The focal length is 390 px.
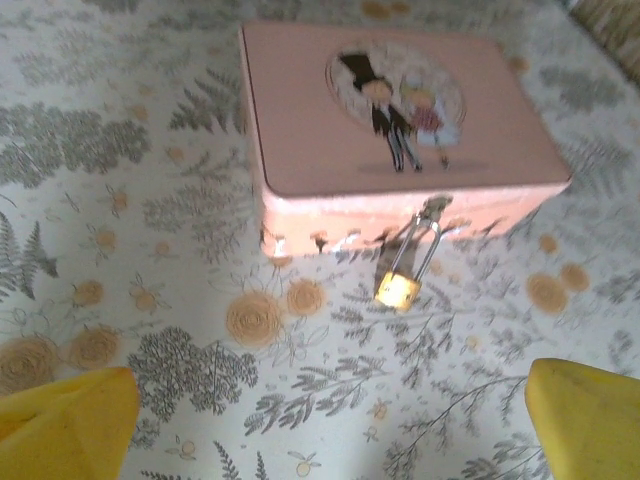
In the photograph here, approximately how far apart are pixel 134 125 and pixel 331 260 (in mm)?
214

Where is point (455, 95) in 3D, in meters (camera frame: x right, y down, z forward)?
(0.109, -0.120, 0.321)

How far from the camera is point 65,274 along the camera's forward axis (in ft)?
0.898

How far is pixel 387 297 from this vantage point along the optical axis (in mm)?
303

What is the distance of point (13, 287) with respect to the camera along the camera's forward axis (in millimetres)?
263

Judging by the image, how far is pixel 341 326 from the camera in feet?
0.976

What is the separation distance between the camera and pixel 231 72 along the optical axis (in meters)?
0.401

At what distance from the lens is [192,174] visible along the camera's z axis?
13.15 inches

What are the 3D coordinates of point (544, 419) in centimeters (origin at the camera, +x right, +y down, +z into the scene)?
(5.0, 4.0, 8.7)

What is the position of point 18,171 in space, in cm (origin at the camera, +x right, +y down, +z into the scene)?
(-24.0, -5.4, 30.3)

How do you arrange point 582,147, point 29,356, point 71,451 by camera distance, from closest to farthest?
point 71,451
point 29,356
point 582,147

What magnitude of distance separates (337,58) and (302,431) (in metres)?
0.279

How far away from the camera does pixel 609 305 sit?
0.358 meters

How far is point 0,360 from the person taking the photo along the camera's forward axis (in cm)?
24.2

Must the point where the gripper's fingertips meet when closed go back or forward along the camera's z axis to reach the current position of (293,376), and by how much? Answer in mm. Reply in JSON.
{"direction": "forward", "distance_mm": 179}

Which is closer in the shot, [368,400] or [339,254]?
[368,400]

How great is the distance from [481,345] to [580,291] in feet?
0.414

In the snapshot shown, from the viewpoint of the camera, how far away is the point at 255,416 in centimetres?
25.6

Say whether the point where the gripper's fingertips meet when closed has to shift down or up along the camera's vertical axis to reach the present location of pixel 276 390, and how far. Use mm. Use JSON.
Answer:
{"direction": "down", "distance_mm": 68}

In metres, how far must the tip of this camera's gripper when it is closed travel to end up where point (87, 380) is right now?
0.054

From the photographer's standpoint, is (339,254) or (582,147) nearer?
(339,254)

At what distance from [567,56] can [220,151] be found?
521 millimetres

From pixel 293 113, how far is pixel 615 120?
46.8cm

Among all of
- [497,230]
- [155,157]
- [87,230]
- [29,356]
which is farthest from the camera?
[497,230]

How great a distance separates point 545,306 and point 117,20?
50.8 cm

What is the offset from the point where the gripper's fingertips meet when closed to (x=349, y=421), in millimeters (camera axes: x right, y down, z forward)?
(16, 90, 173)

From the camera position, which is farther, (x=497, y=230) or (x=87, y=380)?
(x=497, y=230)
